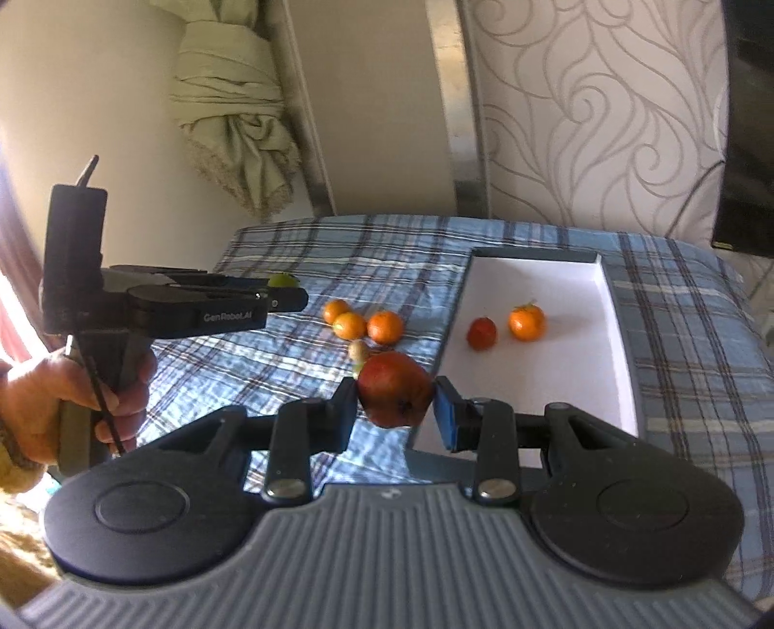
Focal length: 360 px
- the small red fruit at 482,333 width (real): 0.031 m
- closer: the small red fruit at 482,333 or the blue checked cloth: the small red fruit
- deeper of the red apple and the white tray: the white tray
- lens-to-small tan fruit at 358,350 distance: 0.370 m
